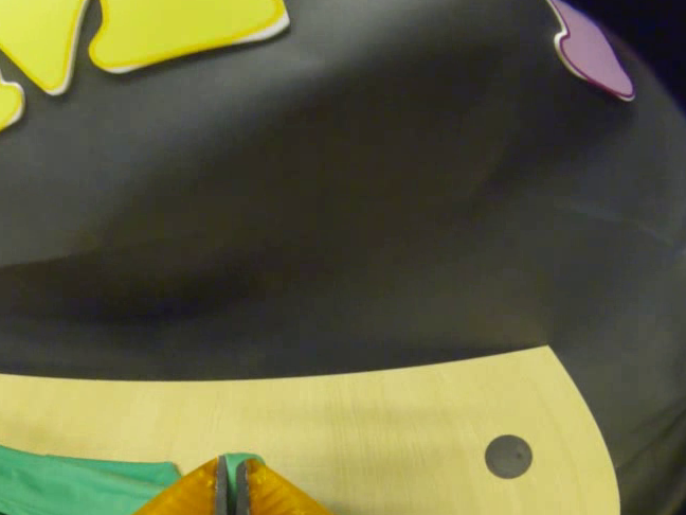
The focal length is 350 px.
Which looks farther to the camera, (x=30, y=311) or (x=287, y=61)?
(x=30, y=311)

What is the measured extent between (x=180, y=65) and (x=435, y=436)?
40.3 centimetres

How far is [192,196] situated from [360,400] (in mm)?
264

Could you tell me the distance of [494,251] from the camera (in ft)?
1.012

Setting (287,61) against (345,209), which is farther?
(345,209)

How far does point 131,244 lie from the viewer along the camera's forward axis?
10.13 inches

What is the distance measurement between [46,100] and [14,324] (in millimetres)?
346

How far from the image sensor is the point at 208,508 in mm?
72

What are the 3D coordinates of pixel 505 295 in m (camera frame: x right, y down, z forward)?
(0.181, 0.035, 0.339)

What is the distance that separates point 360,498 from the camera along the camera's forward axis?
20.7cm

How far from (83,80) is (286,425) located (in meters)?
0.386

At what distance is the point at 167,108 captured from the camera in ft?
0.668

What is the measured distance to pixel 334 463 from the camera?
239mm

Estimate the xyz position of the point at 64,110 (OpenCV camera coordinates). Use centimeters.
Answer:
(-20.2, -15.3, 18.1)

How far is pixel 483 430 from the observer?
275 mm

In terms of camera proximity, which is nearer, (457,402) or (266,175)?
(266,175)

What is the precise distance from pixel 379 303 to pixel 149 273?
224mm

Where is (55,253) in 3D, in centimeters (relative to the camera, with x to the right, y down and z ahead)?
(-27.5, -1.8, 24.5)

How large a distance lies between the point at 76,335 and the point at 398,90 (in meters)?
0.448

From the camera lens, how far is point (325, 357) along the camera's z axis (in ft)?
1.197

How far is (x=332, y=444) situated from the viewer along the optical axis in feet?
0.849
